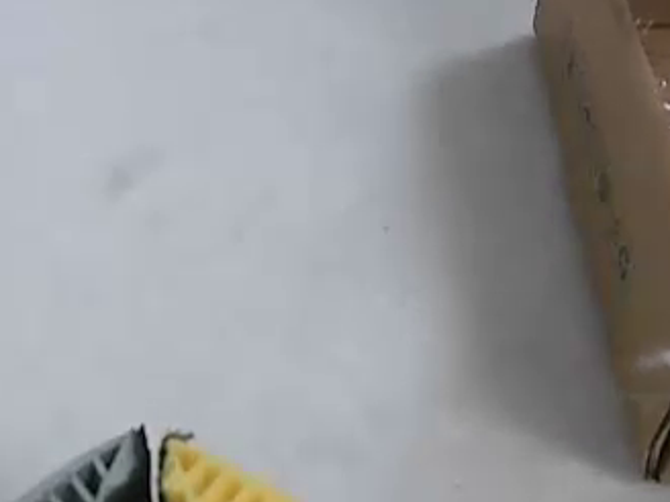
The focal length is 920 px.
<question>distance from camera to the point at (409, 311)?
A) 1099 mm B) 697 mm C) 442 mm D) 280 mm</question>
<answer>D) 280 mm</answer>
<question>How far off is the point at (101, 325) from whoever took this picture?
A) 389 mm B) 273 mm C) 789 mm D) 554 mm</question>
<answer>B) 273 mm</answer>
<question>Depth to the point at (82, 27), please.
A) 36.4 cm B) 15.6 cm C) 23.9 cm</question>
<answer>A) 36.4 cm</answer>
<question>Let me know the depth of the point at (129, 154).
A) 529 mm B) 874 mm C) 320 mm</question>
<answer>C) 320 mm</answer>
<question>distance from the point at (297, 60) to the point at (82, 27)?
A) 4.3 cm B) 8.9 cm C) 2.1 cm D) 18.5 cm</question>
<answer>B) 8.9 cm</answer>
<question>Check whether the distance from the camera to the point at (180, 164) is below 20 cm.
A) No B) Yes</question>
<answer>A) No</answer>
